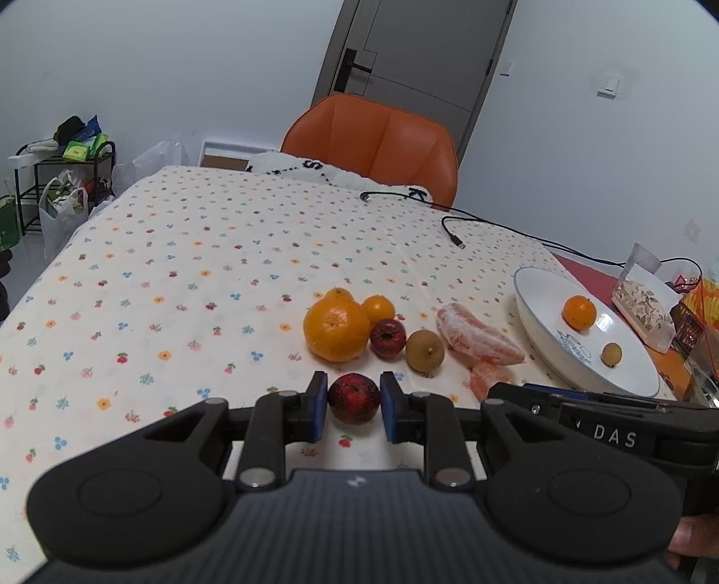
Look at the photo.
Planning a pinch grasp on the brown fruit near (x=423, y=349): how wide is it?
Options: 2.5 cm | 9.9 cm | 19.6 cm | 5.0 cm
2.5 cm
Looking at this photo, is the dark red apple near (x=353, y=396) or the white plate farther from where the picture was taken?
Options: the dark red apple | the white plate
the white plate
